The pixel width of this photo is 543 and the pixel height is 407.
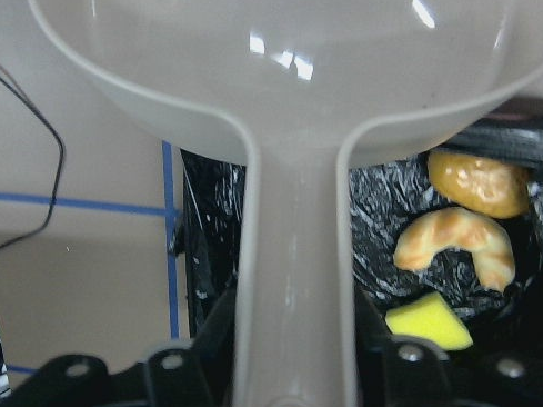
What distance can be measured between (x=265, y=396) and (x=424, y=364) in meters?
0.04

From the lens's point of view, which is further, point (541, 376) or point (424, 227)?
point (424, 227)

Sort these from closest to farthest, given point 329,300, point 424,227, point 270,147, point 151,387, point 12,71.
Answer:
point 151,387, point 329,300, point 270,147, point 424,227, point 12,71

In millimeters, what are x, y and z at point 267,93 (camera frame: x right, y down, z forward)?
(-2, -49, 231)

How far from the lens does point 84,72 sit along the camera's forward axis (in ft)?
0.53

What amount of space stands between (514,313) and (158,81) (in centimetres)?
37.9

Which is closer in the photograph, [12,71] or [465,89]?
[465,89]

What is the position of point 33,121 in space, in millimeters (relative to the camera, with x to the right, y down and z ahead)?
(-250, -86, 530)

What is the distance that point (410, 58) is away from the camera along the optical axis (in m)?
0.23

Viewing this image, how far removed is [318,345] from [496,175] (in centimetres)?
30.1

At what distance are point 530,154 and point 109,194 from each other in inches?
15.89

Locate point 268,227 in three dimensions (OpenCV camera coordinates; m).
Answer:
(-0.001, 0.007, 0.146)

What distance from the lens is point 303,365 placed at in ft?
0.43

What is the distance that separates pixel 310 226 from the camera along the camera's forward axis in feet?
0.48

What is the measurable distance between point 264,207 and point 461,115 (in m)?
0.07

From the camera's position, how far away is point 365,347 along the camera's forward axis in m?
0.12

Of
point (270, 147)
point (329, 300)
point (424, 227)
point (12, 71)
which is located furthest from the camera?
point (12, 71)

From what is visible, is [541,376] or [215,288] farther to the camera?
[215,288]

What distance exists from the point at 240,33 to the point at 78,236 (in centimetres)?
42.0

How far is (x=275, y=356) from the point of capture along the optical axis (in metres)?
0.13

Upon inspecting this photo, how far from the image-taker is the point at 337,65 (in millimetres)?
236

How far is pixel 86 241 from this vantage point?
584 mm

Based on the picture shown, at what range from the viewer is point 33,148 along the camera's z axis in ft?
1.78
